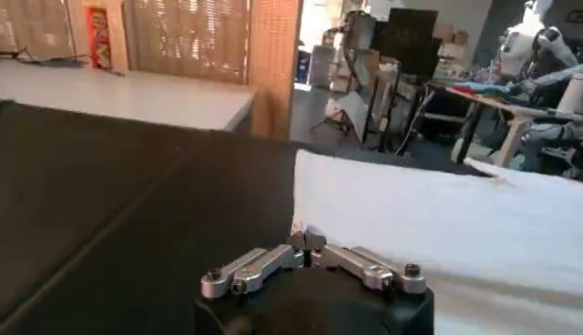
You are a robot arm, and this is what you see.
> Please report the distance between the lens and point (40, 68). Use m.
Point (40, 68) sits about 1.010m away.
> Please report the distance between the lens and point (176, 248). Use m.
Point (176, 248) sits about 0.295m away.
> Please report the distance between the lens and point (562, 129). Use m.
Point (562, 129) sits about 1.882m away.
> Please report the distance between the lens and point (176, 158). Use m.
Point (176, 158) sits about 0.478m away.
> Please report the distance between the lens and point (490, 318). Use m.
Point (490, 318) sits about 0.252m away.
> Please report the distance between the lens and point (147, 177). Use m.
Point (147, 177) sits about 0.413m away.
